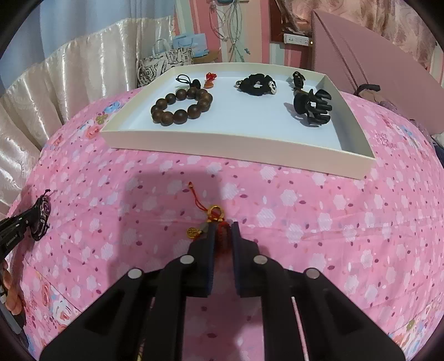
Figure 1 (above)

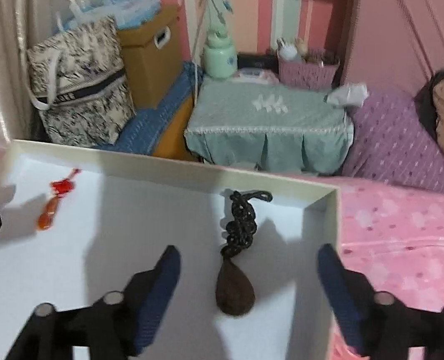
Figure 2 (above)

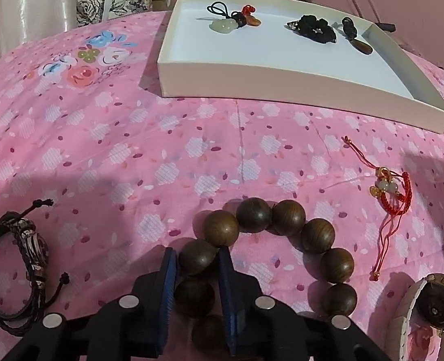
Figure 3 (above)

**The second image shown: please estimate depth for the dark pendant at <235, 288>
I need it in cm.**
approximately 15.0 centimeters

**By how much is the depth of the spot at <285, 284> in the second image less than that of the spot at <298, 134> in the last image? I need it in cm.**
2.7 centimeters

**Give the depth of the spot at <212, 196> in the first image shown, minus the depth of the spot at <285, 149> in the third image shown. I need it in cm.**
-2.5 centimeters

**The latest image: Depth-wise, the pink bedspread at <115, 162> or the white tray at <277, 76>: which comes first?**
the pink bedspread

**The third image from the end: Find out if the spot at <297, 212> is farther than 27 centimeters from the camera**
no

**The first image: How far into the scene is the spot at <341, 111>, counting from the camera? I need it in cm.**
approximately 18.7 centimeters

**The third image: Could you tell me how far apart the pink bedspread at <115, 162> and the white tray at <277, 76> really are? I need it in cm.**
approximately 13.5 centimeters

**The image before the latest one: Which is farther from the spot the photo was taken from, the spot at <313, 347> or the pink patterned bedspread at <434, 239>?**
the pink patterned bedspread at <434, 239>

